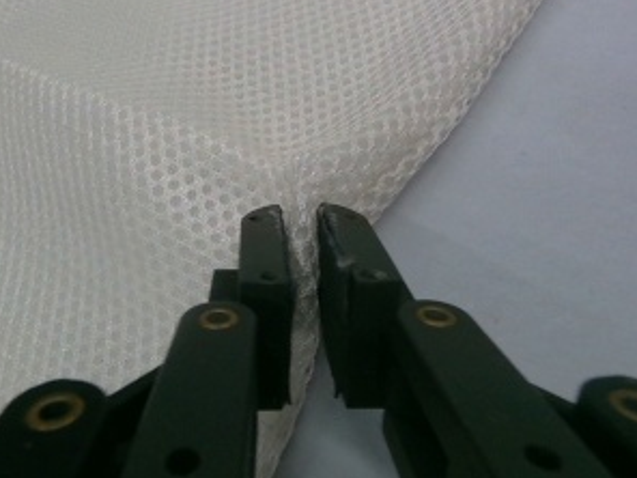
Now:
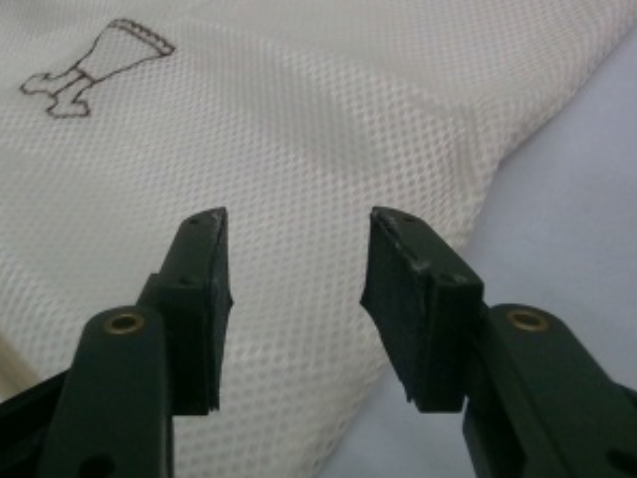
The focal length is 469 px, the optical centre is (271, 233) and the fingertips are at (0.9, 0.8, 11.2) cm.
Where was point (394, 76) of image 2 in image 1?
[195, 127]
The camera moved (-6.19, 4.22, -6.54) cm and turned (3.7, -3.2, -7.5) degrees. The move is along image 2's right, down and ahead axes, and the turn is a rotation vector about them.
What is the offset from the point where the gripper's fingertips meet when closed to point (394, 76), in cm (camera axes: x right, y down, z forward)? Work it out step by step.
Same point in image 1: (195, 127)
Lens distortion: small
Without the rotation = (195, 127) rotated by (-3.7, 3.2, 7.5) degrees = (235, 152)
Parallax in x = 235 − 394 = -159 px
Pixels from centre = 235 − 271 = -36 px
Depth = (focal length × move right − pixels from centre × move ahead) ÷ parallax = (469 × (-6.19) − (-36) × (-6.54)) ÷ (-159) = (-2903.11 − 235.44) ÷ (-159) = -3138.55 ÷ (-159) = 19.7 cm
Right of the camera = (x − centre x) × depth ÷ focal length = (394 − 271) × 19.7 ÷ 469 = 5.2 cm
Down from the camera = (y − centre y) × depth ÷ focal length = (76 − 233) × 19.7 ÷ 469 = -6.6 cm
Offset = (right, down, depth) − fingertips = (5.2, -6.6, 19.7) − (0.9, 0.8, 11.2) = (4.3, -7.4, 8.5) cm
Between the fingers? no
